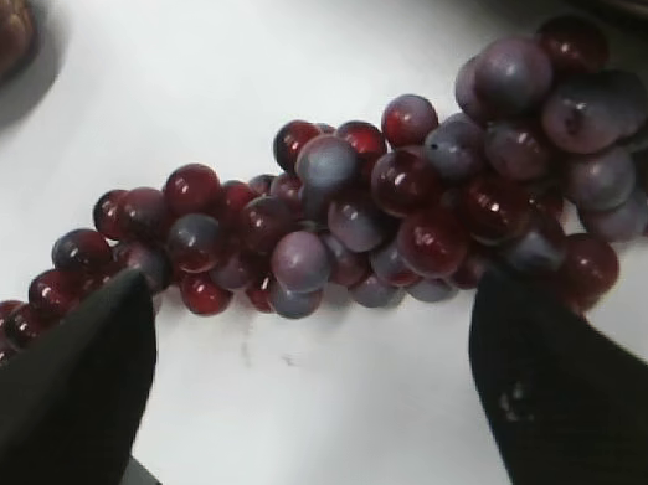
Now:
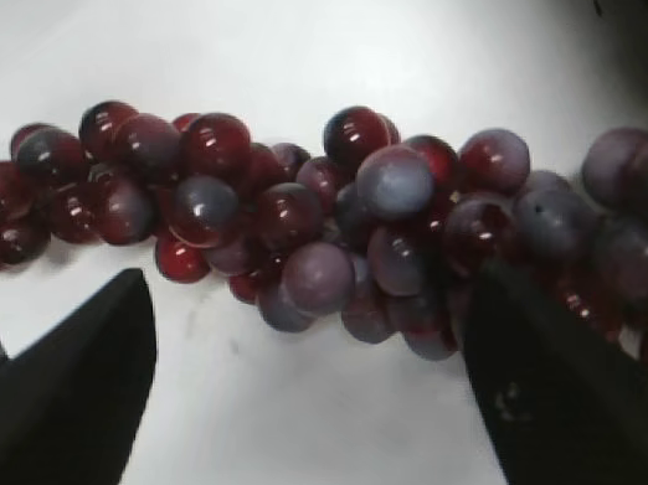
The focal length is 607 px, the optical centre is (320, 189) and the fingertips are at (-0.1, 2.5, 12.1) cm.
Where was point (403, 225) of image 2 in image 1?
[347, 194]
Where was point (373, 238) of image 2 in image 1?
[329, 214]
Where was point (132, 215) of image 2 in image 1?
[149, 269]
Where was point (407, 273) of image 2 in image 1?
[360, 229]
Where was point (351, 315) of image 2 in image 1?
[350, 287]
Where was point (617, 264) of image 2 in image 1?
[502, 158]
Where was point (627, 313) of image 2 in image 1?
[553, 191]
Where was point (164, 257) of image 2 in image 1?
[190, 298]
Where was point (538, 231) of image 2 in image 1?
[441, 160]
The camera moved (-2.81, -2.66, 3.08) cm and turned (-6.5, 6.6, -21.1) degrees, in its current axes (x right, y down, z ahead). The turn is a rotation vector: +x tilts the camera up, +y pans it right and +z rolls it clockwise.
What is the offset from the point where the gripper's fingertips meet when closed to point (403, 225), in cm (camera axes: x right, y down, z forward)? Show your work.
In image 1: (347, 194)
Lens distortion: small
Corrected for the turn = (347, 194) rotated by (6.5, -6.6, 21.1) degrees = (287, 123)
Disparity in x = 287 - 403 = -116 px
Pixels from centre = 287 - 320 = -33 px
Depth = (focal length × move right - pixels from centre × move ahead) / disparity = (607 × (-2.81) - (-33) × 3.08) / (-116) = (-1705.67 - (-101.64)) / (-116) = -1604.03 / (-116) = 13.8 cm
Right of the camera = (x - centre x) × depth / focal length = (403 - 320) × 13.8 / 607 = 1.9 cm
Down from the camera = (y - centre y) × depth / focal length = (225 - 189) × 13.8 / 607 = 0.8 cm
From the fingertips = (right, down, depth) - fingertips = (1.9, 0.8, 13.8) - (-0.1, 2.5, 12.1) = (2.0, -1.7, 1.7) cm
Between the fingers? no
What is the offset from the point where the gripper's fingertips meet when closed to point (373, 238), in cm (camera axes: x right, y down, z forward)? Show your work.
In image 1: (329, 214)
Lens distortion: small
Corrected for the turn = (329, 214) rotated by (6.5, -6.6, 21.1) degrees = (263, 135)
Disparity in x = 263 - 373 = -110 px
Pixels from centre = 263 - 320 = -57 px
Depth = (focal length × move right - pixels from centre × move ahead) / disparity = (607 × (-2.81) - (-57) × 3.08) / (-110) = (-1705.67 - (-175.56)) / (-110) = -1530.11 / (-110) = 13.9 cm
Right of the camera = (x - centre x) × depth / focal length = (373 - 320) × 13.9 / 607 = 1.2 cm
Down from the camera = (y - centre y) × depth / focal length = (238 - 189) × 13.9 / 607 = 1.1 cm
From the fingertips = (right, down, depth) - fingertips = (1.2, 1.1, 13.9) - (-0.1, 2.5, 12.1) = (1.3, -1.4, 1.8) cm
Between the fingers? no
